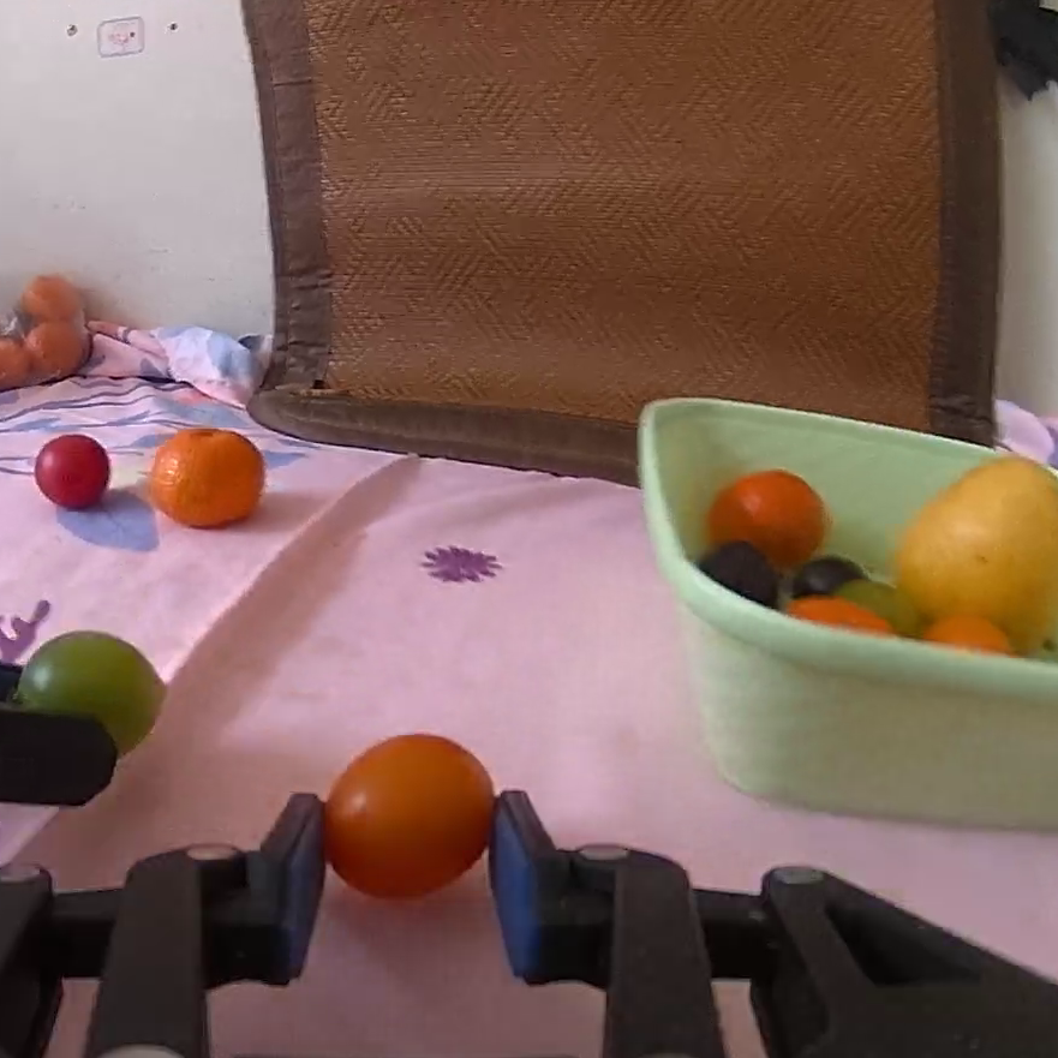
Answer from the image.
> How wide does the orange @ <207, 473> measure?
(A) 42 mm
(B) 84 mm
(A)
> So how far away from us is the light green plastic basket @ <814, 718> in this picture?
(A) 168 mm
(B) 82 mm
(A)
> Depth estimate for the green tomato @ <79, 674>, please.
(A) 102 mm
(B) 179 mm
(B)
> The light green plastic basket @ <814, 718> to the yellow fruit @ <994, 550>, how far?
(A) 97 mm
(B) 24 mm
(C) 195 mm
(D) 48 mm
(A)
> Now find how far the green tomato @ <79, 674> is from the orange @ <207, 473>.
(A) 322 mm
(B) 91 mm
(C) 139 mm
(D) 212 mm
(C)
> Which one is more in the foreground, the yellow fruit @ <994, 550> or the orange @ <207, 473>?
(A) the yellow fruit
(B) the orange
(A)
